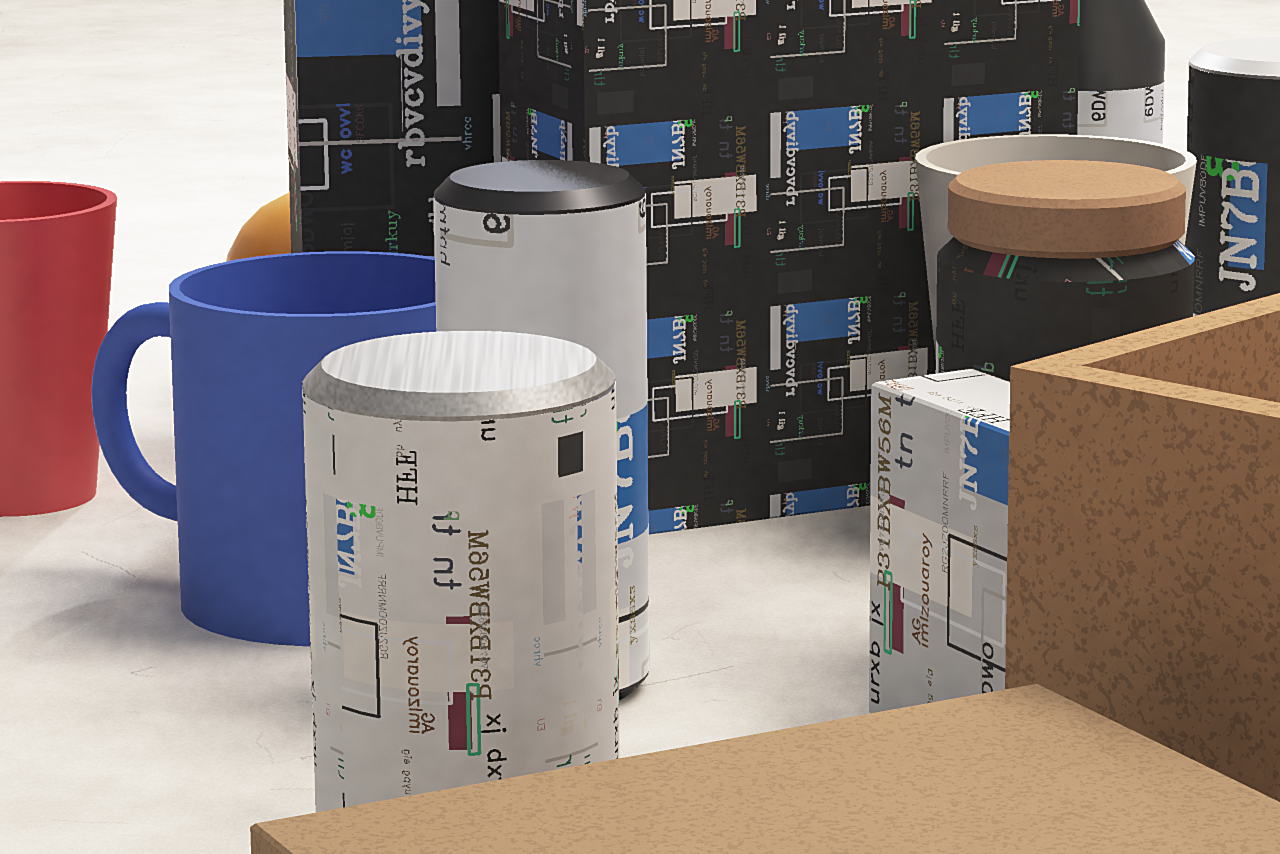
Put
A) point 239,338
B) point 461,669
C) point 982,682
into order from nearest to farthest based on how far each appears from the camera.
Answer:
point 461,669
point 982,682
point 239,338

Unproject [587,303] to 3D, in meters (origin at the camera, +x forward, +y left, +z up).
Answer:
(0.915, 0.013, 0.030)

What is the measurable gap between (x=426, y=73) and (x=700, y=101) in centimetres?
11.1

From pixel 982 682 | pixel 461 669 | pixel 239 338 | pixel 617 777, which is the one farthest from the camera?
pixel 239 338

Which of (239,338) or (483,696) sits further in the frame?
(239,338)

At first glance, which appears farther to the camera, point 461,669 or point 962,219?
point 962,219

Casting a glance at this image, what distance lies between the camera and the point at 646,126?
42.25 inches

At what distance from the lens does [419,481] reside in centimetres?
75.8

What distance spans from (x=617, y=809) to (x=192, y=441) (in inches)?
13.30

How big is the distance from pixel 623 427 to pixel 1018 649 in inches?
6.47

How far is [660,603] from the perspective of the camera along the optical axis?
103.5 centimetres

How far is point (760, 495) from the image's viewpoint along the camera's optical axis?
111.6 cm

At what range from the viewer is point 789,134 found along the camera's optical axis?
3.586 ft

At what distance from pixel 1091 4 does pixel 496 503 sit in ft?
2.123

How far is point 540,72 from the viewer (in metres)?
1.090

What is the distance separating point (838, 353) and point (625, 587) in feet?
0.648

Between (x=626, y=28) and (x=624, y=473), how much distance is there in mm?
182

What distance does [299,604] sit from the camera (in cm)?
99.6

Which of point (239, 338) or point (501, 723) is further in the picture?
point (239, 338)

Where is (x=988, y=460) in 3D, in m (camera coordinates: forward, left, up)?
(0.876, -0.082, -0.008)

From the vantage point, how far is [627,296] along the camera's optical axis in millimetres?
923

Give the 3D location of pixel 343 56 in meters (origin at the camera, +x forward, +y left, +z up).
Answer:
(1.145, 0.091, 0.114)

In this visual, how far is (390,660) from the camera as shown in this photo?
0.770 m
